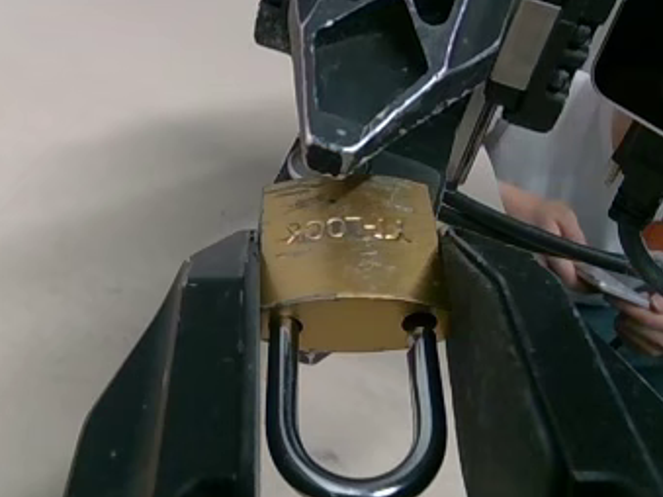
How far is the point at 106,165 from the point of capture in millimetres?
290

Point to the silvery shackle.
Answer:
(356, 423)

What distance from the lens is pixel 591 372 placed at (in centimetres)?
7.3

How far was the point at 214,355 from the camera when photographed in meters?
0.074

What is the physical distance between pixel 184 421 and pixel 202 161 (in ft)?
0.872

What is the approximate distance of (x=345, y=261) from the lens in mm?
101

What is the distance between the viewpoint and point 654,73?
0.550 feet

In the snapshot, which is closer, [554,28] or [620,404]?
[620,404]

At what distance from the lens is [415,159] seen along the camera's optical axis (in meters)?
0.131

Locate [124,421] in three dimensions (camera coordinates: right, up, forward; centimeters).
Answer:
(-1.9, -1.6, 7.0)

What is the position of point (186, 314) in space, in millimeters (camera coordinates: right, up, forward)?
(-15, -7, 79)

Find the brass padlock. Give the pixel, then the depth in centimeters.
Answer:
(353,267), 10.0 centimeters

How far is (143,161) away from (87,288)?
8.5 cm

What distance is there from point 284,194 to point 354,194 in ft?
0.033

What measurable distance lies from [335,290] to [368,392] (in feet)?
0.564

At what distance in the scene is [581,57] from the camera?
0.505 feet

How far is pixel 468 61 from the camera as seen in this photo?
10.0 cm

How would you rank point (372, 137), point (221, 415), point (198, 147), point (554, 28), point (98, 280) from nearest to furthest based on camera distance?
point (221, 415)
point (372, 137)
point (554, 28)
point (98, 280)
point (198, 147)

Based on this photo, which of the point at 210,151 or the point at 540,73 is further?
the point at 210,151
